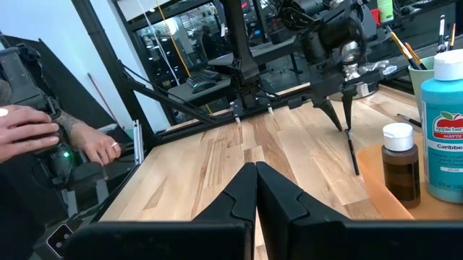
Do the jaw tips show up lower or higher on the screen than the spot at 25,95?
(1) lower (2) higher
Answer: (1)
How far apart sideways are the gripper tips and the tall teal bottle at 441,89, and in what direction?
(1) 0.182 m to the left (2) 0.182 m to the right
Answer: (2)
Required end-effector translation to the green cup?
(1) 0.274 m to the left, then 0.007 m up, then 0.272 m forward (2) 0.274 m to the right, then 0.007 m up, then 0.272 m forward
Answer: (2)
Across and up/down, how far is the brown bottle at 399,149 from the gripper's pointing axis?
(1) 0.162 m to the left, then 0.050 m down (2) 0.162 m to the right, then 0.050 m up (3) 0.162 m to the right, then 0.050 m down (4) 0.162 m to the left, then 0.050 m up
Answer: (3)
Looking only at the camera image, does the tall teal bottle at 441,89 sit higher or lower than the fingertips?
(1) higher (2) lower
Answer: (1)
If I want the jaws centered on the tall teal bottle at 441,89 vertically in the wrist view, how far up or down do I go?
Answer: 0.015 m up
